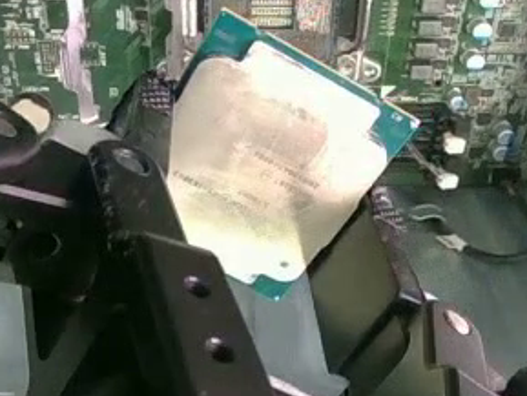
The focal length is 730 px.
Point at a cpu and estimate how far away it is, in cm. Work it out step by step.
Position in the image: (270, 168)
Opposite edges: (174, 109), (352, 214)
Span in pixels = sqrt((352 - 174)^2 + (214 - 109)^2) = 207 px
True span: about 4.2 cm
Depth = focal length * true span / span in pixels = 730 * 4.2 / 207 = 14.8 cm
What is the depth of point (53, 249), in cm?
10.8
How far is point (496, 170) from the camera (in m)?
0.36
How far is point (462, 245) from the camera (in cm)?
33.3
